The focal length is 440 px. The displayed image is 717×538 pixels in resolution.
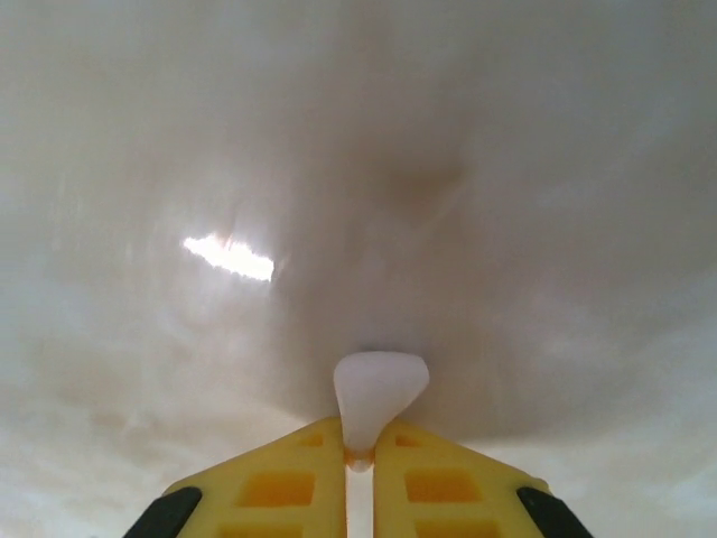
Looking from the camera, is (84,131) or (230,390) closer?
(84,131)

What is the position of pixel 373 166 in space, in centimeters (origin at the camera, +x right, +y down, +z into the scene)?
(0.2, -1.5, 6.2)

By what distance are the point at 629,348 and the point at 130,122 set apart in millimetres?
87

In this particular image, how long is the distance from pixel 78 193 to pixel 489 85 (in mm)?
64

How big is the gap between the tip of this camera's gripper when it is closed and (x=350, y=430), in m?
0.011

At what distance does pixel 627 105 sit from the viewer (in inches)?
2.14

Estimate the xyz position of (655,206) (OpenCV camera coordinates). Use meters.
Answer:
(0.042, -0.009, 0.061)

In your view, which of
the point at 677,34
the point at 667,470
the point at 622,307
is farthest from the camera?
the point at 667,470

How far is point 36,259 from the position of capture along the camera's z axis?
3.07 inches

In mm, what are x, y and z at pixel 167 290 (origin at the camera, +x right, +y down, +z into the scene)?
(-34, 3, 79)

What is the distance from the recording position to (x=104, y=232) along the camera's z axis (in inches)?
2.89

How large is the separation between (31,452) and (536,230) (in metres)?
0.133

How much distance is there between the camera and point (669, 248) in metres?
0.064

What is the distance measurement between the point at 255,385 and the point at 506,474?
0.165ft

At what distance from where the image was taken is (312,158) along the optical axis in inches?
2.47

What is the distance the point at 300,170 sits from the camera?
0.209ft

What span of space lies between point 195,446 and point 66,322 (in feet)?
0.135

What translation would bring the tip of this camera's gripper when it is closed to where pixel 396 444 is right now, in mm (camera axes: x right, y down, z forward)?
(6, -5, -16)

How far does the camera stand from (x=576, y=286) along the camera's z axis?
0.228 feet

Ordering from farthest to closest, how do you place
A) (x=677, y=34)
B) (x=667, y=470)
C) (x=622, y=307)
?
(x=667, y=470) > (x=622, y=307) > (x=677, y=34)

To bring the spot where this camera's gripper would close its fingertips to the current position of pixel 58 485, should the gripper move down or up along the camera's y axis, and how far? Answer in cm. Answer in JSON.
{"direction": "down", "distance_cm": 2.4}

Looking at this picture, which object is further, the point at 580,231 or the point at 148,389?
the point at 148,389

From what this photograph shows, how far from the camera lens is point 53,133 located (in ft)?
0.212

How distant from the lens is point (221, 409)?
3.77 inches

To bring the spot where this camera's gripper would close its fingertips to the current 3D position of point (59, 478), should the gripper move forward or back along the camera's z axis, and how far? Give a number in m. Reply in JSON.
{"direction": "forward", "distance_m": 0.026}

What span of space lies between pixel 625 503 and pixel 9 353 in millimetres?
140

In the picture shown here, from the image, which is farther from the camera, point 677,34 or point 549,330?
point 549,330
